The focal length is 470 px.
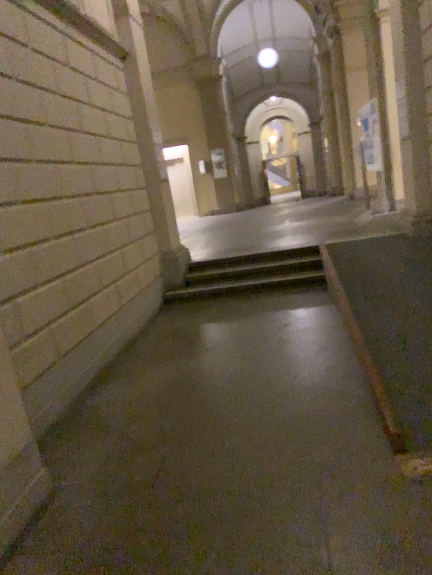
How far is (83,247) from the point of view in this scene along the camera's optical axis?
12.8ft

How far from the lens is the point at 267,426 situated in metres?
2.69

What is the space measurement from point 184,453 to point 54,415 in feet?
3.50

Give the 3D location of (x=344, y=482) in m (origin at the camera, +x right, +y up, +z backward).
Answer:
(0.58, -0.91, -2.12)

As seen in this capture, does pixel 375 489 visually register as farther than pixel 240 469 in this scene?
No

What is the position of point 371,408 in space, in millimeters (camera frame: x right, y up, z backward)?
(892, -729, -2688)

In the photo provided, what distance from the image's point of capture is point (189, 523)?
2.01 m

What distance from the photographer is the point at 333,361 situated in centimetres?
343

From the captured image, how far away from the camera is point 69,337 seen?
3.48 m

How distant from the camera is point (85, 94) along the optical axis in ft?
14.4

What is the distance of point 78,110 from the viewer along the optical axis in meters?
4.16

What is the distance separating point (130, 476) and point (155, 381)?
46.8 inches

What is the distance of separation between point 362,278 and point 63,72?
11.0 feet

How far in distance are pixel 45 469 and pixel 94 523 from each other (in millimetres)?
445

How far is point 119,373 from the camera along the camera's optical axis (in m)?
3.88

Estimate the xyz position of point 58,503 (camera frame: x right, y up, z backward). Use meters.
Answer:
(-0.76, -1.07, -2.28)

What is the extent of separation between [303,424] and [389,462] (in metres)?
0.54

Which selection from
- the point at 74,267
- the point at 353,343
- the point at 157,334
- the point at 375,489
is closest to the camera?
the point at 375,489

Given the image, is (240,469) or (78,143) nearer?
(240,469)

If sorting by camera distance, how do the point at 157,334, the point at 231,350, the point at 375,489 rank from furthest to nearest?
the point at 157,334 > the point at 231,350 > the point at 375,489

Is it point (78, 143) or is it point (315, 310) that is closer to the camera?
point (78, 143)

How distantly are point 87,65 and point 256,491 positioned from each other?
13.6 feet

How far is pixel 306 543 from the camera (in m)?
1.80
